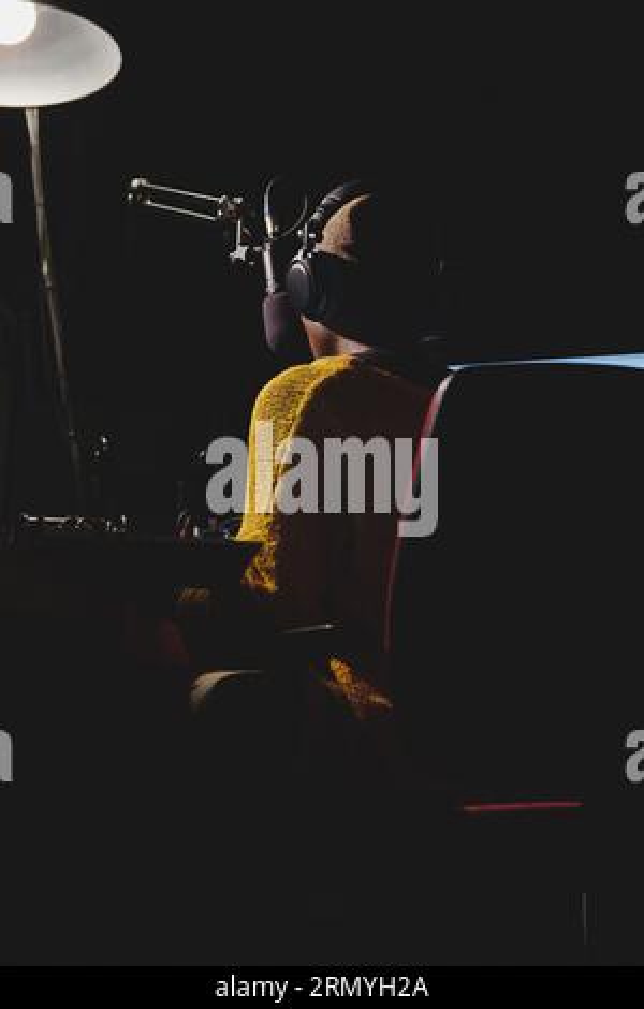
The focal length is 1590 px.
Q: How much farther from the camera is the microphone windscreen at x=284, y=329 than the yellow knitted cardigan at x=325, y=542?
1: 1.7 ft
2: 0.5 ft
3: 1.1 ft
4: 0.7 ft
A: 1
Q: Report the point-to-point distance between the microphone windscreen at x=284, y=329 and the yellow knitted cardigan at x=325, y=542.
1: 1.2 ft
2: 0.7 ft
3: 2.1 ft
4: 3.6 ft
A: 3
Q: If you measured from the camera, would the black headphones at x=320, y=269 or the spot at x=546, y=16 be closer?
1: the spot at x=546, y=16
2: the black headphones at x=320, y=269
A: 2
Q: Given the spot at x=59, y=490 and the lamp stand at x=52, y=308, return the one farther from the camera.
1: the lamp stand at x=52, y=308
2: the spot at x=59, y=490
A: 2
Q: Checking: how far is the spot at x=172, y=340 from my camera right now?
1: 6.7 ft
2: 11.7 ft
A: 2
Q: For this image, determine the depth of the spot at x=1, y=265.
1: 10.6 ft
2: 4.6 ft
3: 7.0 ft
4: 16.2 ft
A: 1
